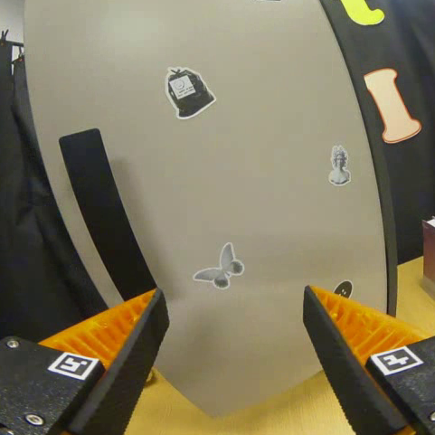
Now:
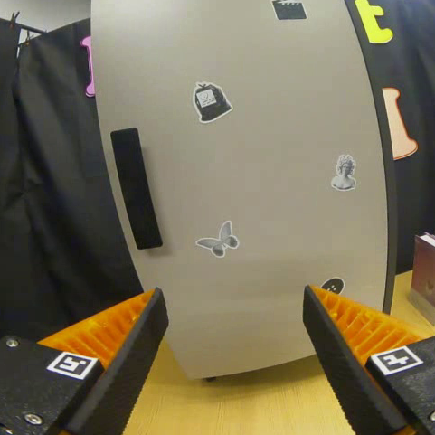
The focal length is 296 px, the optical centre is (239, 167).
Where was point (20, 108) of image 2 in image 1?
[20, 123]
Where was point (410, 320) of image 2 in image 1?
[422, 310]
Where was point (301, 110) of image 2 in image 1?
[275, 105]
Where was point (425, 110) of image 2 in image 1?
[425, 88]
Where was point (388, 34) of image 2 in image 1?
[379, 15]
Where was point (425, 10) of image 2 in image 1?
out of view
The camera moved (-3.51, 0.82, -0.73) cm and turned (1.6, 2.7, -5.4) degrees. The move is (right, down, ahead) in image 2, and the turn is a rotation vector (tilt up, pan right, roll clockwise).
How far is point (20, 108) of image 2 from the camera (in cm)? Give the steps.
In image 1: (20, 123)
Lens distortion: too large to triangulate
Depth ≈ 84.1 cm
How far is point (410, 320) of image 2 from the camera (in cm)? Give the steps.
In image 1: (422, 310)
Lens distortion: too large to triangulate
Depth ≈ 47.2 cm
